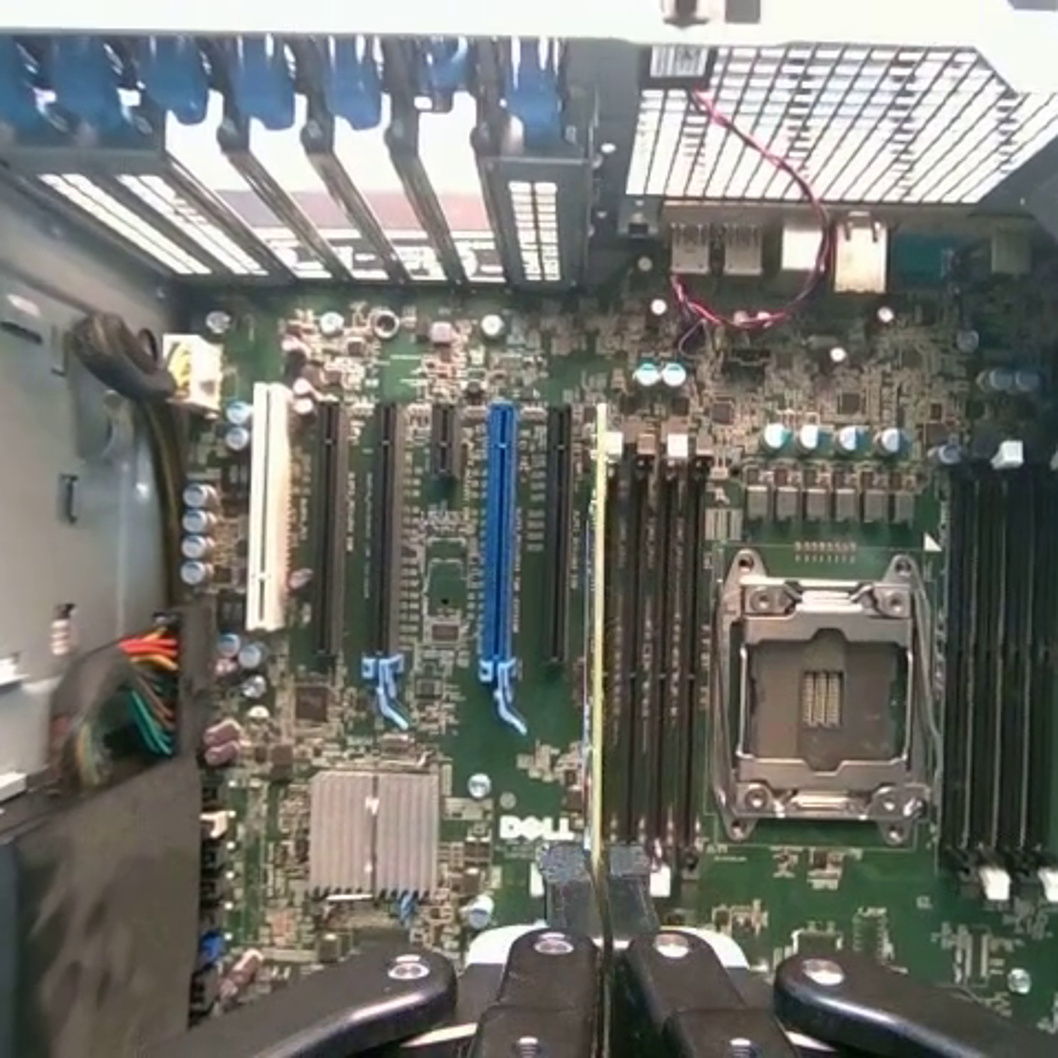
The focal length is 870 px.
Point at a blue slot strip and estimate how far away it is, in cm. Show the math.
Pixel: (499, 671)
Edge pixels: (496, 404), (503, 721)
Size in pixels = √((503 − 496)² + (721 − 404)²) = 317 px
Actual size ≈ 11.1 cm
Distance from the camera = focal length × actual size ÷ size in pixels = 870 × 11.1 ÷ 317 = 30.5 cm
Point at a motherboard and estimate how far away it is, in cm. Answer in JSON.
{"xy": [807, 706], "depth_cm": 31.2}
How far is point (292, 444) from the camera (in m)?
0.317
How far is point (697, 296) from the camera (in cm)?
31.4
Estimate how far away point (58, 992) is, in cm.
21.5
